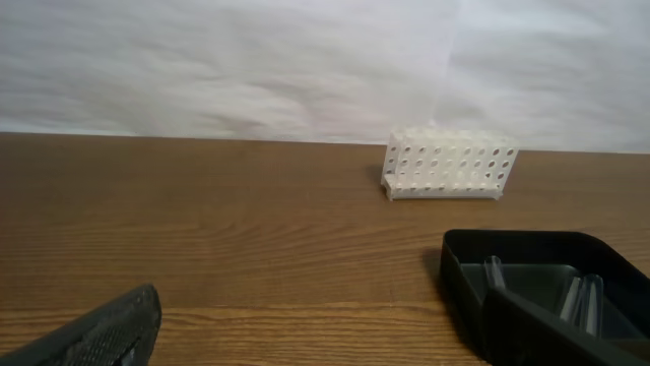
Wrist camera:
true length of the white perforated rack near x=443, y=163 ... 185 millimeters.
